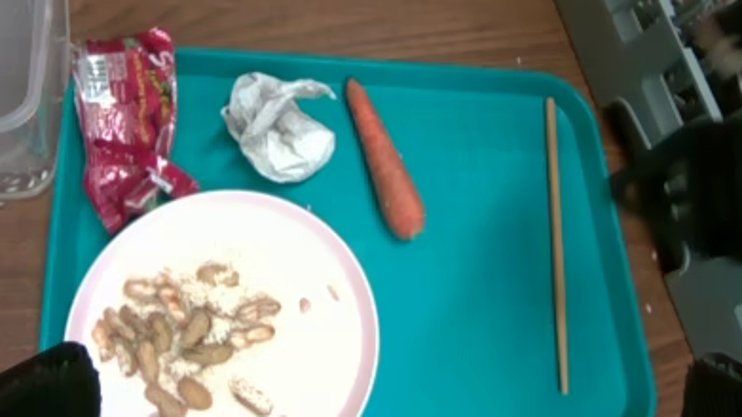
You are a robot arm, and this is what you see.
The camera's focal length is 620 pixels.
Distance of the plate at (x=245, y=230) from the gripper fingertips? roughly 329 mm
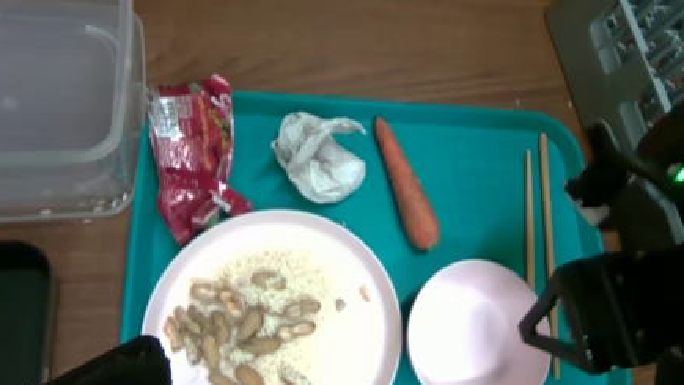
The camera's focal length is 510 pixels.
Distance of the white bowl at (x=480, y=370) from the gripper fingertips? roughly 352 mm
